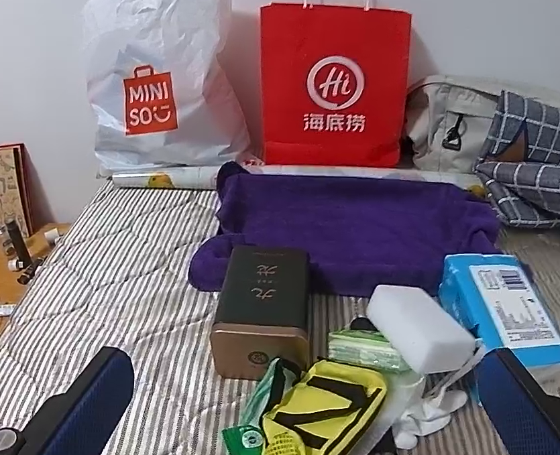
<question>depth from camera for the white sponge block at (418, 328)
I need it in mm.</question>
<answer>Estimated at 278 millimetres.</answer>
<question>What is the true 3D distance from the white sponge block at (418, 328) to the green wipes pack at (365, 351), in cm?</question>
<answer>That's roughly 6 centimetres.</answer>
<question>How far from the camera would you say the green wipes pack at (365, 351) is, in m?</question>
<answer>The depth is 0.32 metres.</answer>
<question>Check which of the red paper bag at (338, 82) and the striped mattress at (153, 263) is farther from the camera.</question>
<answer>The red paper bag, by depth.</answer>
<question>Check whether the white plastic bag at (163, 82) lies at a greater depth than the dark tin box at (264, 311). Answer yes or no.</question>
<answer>Yes.</answer>
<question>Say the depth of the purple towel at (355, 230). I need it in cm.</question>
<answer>Somewhere near 54 centimetres.</answer>
